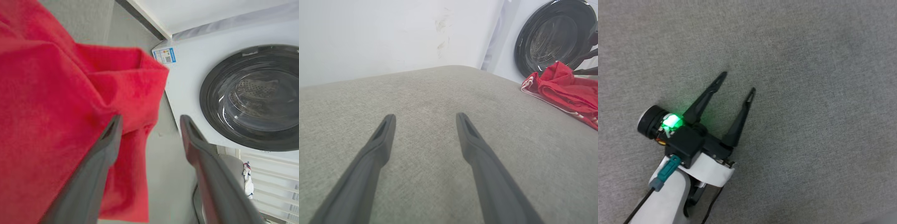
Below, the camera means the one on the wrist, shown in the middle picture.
The distance from the camera to the pale wall at (x=343, y=41) comes out to 37 cm.
The camera depth at the garment at (x=570, y=93) is 34 cm.
Taking depth into account, the surface at (x=397, y=143) and the garment at (x=570, y=93) are 37 cm apart.
The distance separating the machine at (x=555, y=34) and the pale wall at (x=343, y=41) is roughly 116 cm.
